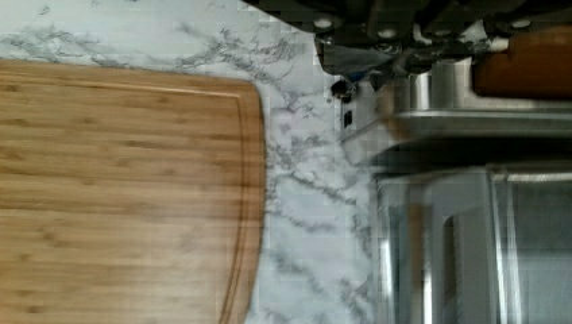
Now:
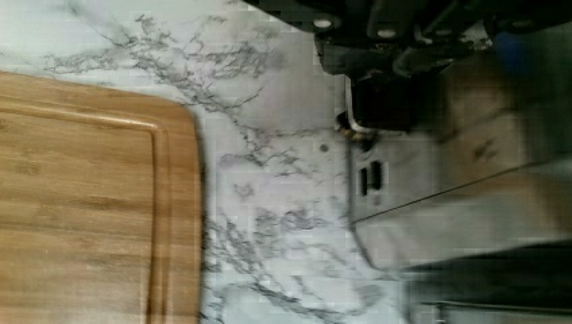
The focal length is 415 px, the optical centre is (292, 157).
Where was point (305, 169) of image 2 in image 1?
[318, 113]
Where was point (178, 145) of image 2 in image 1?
[250, 105]
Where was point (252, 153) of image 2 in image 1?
[288, 106]
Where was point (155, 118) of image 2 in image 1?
[237, 91]
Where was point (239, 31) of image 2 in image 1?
[277, 32]
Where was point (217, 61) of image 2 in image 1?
[267, 53]
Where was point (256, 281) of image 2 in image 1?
[292, 173]
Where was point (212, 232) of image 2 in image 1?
[269, 149]
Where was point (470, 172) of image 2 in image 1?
[374, 120]
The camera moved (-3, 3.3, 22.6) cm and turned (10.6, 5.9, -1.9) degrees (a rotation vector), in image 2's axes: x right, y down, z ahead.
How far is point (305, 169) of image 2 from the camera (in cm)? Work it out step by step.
In image 1: (318, 113)
Lens distortion: small
With the camera's turn undone = (318, 113) rotated by (-10.6, -5.9, 1.9) degrees = (275, 190)
Disparity in x = 275 − 305 = -30 px
Pixels from centre = 275 − 292 = -17 px
Depth = (focal length × move right − pixels from centre × move ahead) / disparity = (415 × (-3) − (-17) × 22.6) / (-30) = (-1245 − (-384.2)) / (-30) = -860.8 / (-30) = 28.7 cm
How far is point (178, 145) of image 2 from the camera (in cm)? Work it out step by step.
In image 1: (250, 105)
Lens distortion: small
With the camera's turn undone = (250, 105) rotated by (-10.6, -5.9, 1.9) degrees = (207, 180)
Disparity in y = 180 − 145 = 35 px
Pixels from centre = 180 − 157 = 23 px
Depth = (focal length × move down − pixels from centre × move ahead) / disparity = (415 × 3.3 − 23 × 22.6) / 35 = (1369.5 − 519.8) / 35 = 849.7 / 35 = 24.3 cm
